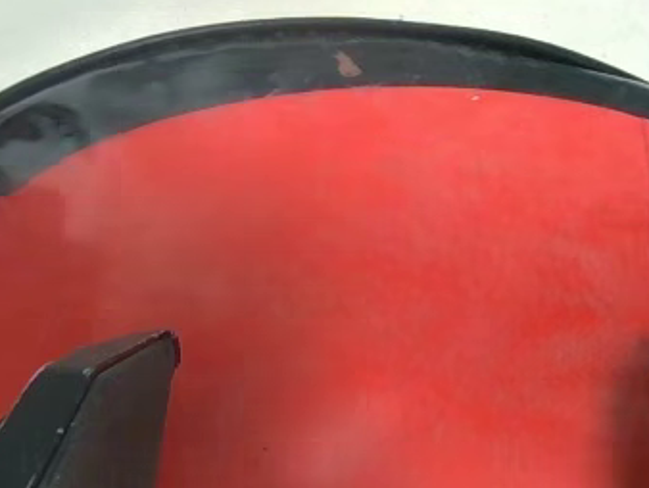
(1) Camera-wise, the spot at pixel <66, 308> or the spot at pixel <50, 481>, which is closer? Tell me briefly.
Solution: It looks like the spot at pixel <50, 481> is nearer.
(2) How far away from the viewer does the spot at pixel <367, 120> sit? (in metres) Tell me briefly.
Solution: 0.134 m, roughly.
(3) Could you estimate how far the spot at pixel <367, 360> is from the camera? (in metres) Tell me briefly.
Solution: About 0.108 m from the camera.
(4) What's the straight distance from the spot at pixel <367, 360> over to the spot at pixel <66, 308>? (in metres) Tell me briefly.
Solution: Best guess: 0.048 m.
(5) Judging from the image, how far is the spot at pixel <200, 337> from the spot at pixel <14, 287>? (in metres) Tell me briefly.
Solution: Close to 0.033 m.
(6) Camera distance of the spot at pixel <200, 337>? (in metres) Tell me briefly.
Solution: Roughly 0.113 m from the viewpoint.
(7) What distance separates the spot at pixel <14, 287> from the camera? (in metres) Tell me briefly.
Solution: Roughly 0.122 m from the viewpoint.
(8) What distance separates the spot at pixel <137, 279> from the camera? (in metres) Tell me briefly.
Solution: 0.121 m, roughly.
